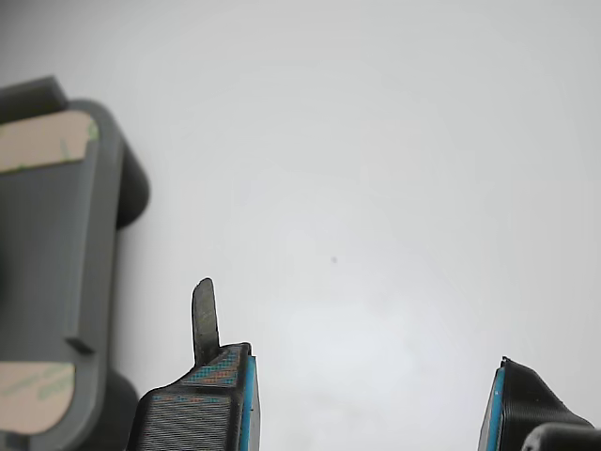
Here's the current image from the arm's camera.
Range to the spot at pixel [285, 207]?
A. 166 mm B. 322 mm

B

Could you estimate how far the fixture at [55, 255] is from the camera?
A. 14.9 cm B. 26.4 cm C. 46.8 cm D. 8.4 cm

B

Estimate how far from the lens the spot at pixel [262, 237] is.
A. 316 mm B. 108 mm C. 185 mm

A

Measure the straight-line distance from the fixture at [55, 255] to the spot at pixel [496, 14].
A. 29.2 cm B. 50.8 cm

A

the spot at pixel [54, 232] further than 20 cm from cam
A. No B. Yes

B

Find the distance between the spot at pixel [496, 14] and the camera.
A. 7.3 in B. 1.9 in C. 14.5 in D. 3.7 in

C

